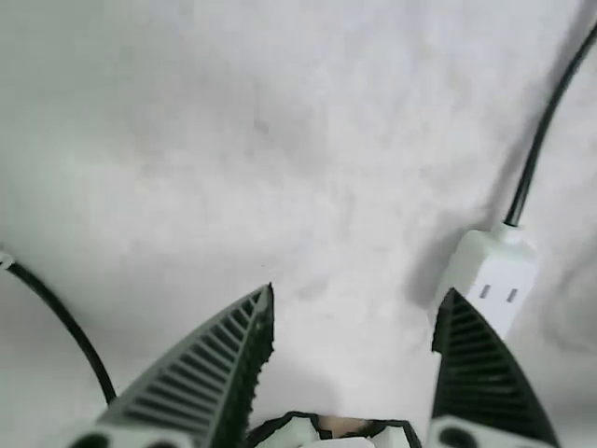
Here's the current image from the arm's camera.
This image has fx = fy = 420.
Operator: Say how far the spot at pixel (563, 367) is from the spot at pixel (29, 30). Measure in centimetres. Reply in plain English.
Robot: Somewhere around 28.2 centimeters.
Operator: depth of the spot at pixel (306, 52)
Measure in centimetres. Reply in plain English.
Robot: About 14.1 centimeters from the camera.
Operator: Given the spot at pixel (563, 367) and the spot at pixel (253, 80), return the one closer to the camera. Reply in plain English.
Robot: The spot at pixel (253, 80).
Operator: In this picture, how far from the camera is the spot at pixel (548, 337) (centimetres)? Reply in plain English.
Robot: 21.3 centimeters.
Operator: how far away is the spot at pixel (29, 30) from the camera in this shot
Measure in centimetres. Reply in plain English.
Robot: Looks like 13.5 centimeters.
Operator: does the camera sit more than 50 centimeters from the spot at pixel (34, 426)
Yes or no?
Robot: no
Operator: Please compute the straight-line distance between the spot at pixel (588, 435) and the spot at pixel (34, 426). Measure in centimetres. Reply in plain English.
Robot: ~33.1 centimeters
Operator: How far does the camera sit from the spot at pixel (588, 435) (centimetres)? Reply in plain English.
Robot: About 25.9 centimeters.
